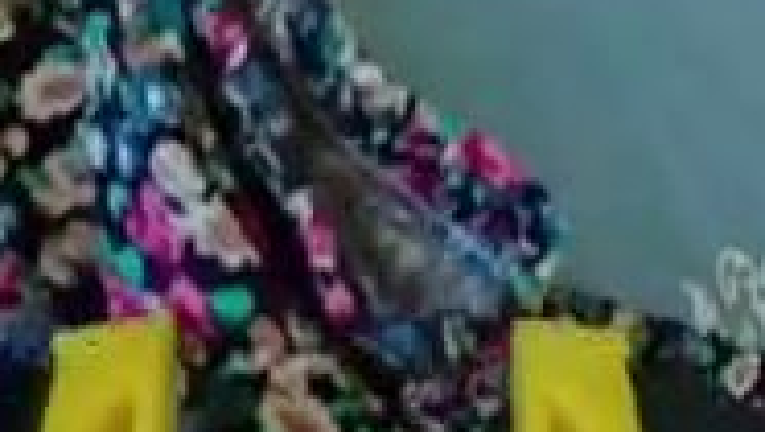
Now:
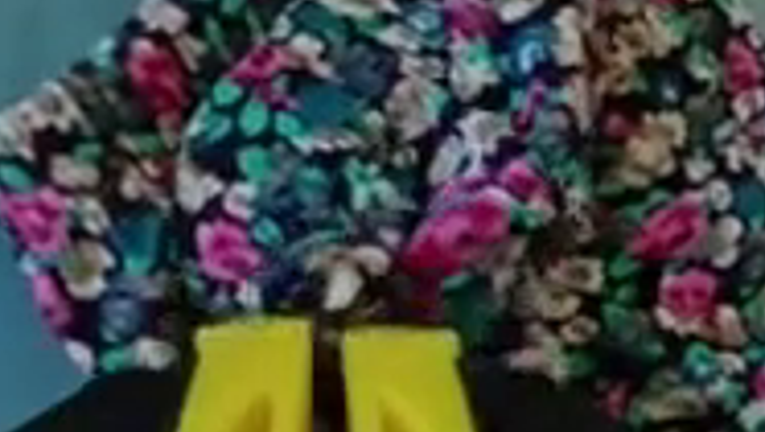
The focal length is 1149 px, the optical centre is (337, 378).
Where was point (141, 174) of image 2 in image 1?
out of view
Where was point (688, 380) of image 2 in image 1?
out of view
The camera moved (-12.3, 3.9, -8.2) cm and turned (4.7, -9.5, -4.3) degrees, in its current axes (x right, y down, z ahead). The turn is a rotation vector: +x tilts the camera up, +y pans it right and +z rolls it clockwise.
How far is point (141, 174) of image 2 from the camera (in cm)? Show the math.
In image 1: out of view, so can't triangulate
Depth ≈ 29.1 cm
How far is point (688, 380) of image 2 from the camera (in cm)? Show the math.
In image 1: out of view, so can't triangulate
Depth ≈ 35.9 cm
